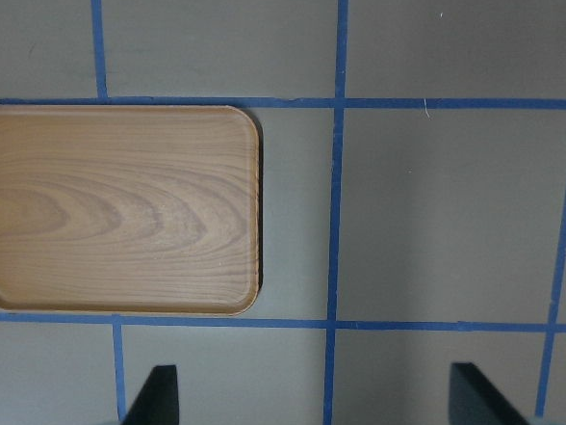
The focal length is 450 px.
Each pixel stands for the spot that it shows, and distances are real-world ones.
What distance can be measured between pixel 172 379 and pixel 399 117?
379 mm

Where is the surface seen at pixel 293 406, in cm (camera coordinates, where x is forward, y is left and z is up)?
(51.9, -1.2, -22.5)

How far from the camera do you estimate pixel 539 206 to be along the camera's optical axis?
46.8 cm

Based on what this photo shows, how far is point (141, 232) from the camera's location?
18.91 inches

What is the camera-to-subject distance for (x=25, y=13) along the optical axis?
0.441 m

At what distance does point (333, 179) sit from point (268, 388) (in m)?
0.253

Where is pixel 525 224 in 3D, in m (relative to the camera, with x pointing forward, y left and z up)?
(0.472, -0.255, -0.012)

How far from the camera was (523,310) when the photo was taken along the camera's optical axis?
49.0cm

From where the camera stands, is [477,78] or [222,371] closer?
[477,78]

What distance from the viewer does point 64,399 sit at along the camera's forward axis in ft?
1.717

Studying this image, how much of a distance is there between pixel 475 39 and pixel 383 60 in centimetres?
9.1

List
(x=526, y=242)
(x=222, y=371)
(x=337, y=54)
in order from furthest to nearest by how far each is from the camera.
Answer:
(x=222, y=371) → (x=526, y=242) → (x=337, y=54)

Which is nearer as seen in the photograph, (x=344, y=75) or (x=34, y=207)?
(x=344, y=75)

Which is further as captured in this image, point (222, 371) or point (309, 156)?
point (222, 371)

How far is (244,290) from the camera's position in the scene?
0.489m

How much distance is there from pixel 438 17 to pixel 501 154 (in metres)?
0.151

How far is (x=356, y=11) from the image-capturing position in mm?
435

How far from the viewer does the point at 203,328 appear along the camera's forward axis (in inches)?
19.75

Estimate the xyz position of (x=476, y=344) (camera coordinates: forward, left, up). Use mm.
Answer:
(499, -216, -147)

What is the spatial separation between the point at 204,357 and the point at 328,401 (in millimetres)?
153

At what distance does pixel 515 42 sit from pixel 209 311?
1.376 ft

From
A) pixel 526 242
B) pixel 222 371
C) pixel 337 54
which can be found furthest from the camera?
pixel 222 371

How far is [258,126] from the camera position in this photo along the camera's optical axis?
1.500 ft
